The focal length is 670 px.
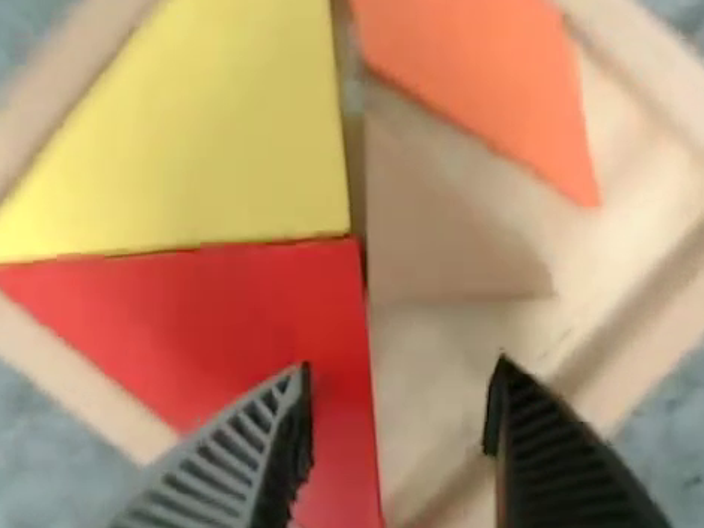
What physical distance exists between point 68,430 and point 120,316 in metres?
0.033

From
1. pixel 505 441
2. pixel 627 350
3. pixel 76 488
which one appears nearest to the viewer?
pixel 505 441

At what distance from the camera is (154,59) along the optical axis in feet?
0.391

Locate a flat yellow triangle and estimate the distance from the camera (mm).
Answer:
[199, 129], 120 mm

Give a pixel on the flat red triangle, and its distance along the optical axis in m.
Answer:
(214, 314), 0.126 m

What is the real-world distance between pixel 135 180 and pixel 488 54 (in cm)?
6.6

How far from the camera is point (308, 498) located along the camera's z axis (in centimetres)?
13.1

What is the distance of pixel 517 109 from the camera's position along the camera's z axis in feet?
0.387

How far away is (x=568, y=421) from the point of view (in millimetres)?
102

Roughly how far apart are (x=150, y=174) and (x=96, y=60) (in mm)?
21

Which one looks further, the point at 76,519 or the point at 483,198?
the point at 76,519

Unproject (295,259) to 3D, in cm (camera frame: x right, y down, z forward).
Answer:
(-1.0, -0.1, 12.3)

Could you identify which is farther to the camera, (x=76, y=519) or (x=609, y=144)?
(x=76, y=519)

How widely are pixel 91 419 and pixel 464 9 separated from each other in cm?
10.1

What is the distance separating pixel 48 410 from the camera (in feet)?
0.465

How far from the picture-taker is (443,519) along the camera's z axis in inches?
5.18

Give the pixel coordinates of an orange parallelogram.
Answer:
[474,45]

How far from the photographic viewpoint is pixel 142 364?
5.05 inches

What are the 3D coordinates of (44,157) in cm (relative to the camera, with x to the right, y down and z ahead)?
(-5.4, -1.9, 12.3)

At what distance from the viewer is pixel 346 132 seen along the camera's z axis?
0.400 ft
